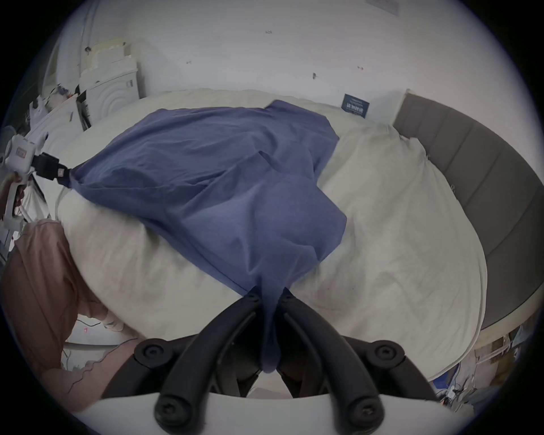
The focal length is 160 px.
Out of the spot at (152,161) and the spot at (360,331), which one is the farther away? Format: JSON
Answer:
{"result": "spot at (152,161)"}
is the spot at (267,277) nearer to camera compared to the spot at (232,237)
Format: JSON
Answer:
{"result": true}
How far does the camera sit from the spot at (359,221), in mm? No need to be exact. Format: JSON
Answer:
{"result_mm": 192}
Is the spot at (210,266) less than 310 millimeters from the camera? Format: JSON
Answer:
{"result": true}
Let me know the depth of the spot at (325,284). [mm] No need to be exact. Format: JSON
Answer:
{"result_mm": 141}
